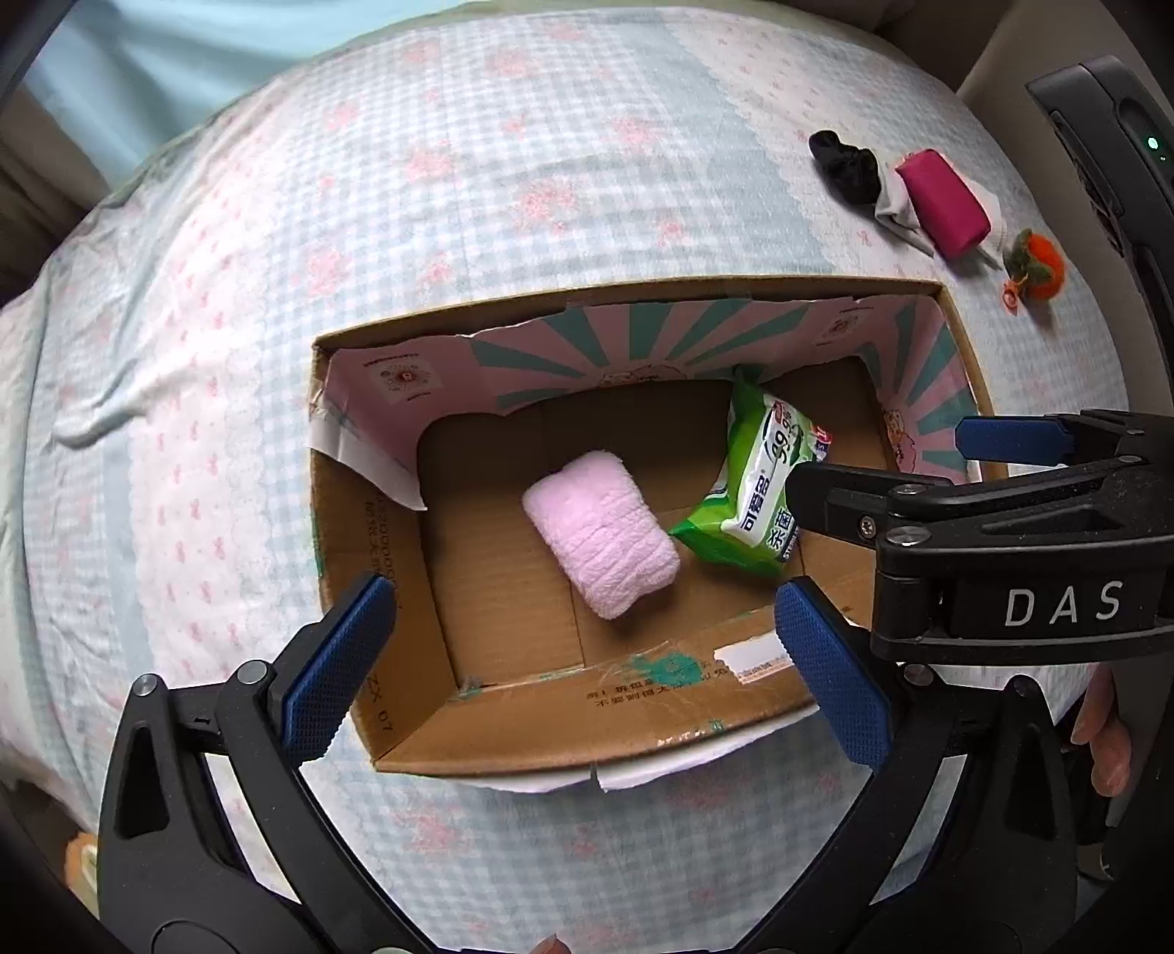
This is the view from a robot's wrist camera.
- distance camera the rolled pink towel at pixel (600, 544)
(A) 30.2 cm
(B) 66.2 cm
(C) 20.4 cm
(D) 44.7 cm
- (C) 20.4 cm
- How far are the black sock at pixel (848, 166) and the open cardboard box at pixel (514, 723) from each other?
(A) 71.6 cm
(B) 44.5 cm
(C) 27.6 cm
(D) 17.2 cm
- (B) 44.5 cm
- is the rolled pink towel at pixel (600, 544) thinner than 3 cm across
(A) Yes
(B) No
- (B) No
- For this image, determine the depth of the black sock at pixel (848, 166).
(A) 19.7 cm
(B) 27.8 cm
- (B) 27.8 cm
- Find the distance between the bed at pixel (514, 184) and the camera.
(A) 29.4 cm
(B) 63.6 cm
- (A) 29.4 cm
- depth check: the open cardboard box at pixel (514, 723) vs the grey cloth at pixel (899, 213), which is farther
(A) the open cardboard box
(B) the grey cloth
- (B) the grey cloth
